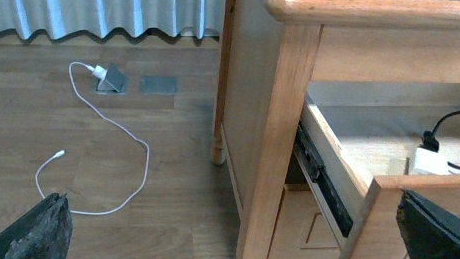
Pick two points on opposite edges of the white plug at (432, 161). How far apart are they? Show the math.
Physical span ≈ 4.5 cm
Endpoints: (411, 161), (446, 161)
Span in pixels = 446 − 411 = 35 px
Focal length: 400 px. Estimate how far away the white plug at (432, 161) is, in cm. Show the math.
Depth = focal length × physical span / span in pixels = 400 × 4.5 / 35 = 51.4 cm
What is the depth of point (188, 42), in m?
1.636
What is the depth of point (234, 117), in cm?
71.7
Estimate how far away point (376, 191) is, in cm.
29.0
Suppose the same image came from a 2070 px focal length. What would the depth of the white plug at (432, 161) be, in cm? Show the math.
Depth = focal length × physical span / span in pixels = 2070 × 4.5 / 35 = 266.1 cm
